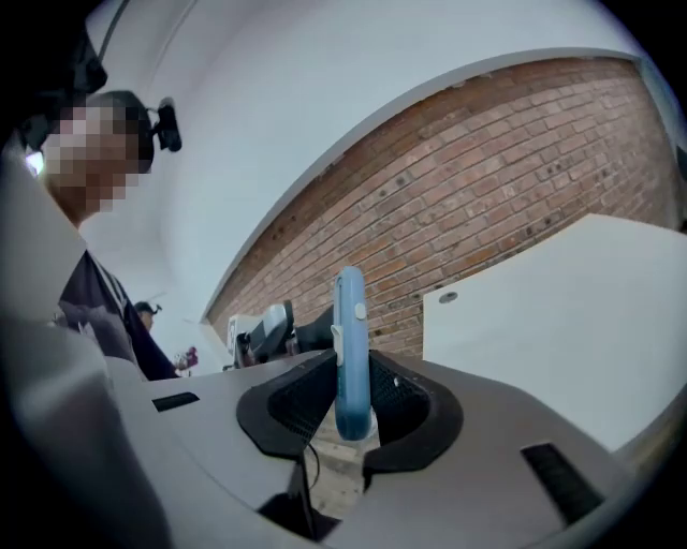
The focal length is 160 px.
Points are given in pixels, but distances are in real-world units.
distance between pixel (434, 260) and pixel (276, 199):
726 millimeters
pixel (356, 396) camera range:
91 millimeters
estimated depth of pixel (494, 251):
510 millimeters
range delta pixel (434, 260) minus pixel (410, 171):
83 millimeters
pixel (276, 199) depth estimate:
650 millimeters
pixel (469, 293) observed depth:
442 millimeters
viewer distance to pixel (271, 154):
582 millimeters
Euclidean distance pixel (271, 154) to pixel (469, 293):
946 millimeters
